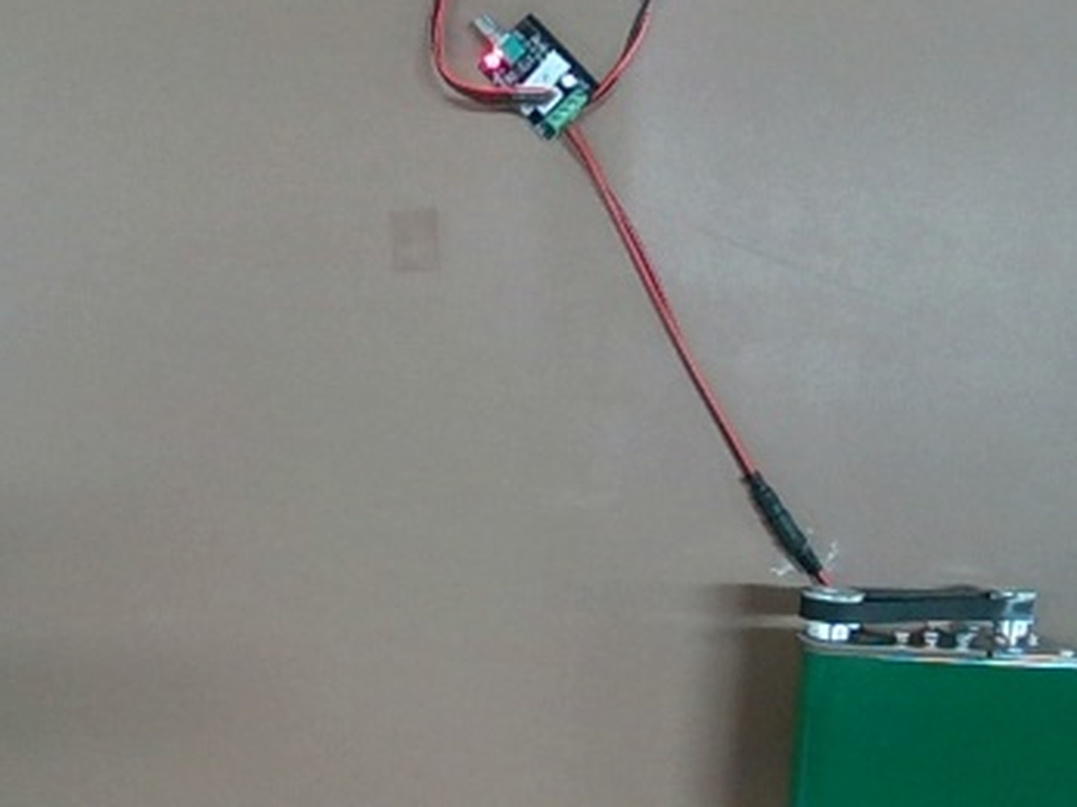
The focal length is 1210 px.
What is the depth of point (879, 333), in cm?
59.1
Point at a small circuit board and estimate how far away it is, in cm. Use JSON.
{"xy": [522, 57], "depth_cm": 56.2}
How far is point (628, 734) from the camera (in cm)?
61.0
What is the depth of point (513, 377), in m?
0.588
